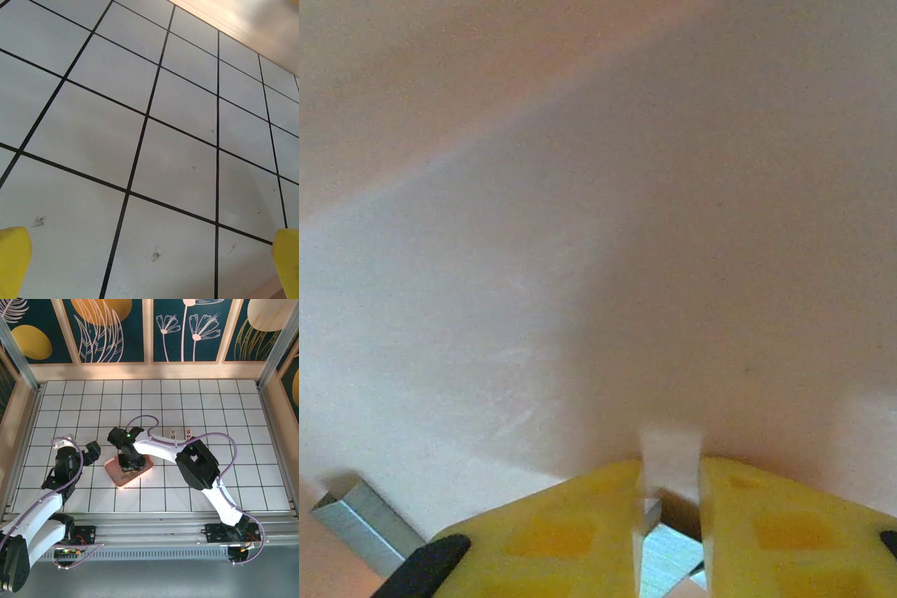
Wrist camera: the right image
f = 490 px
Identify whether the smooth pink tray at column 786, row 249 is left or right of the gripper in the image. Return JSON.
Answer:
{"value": "right"}
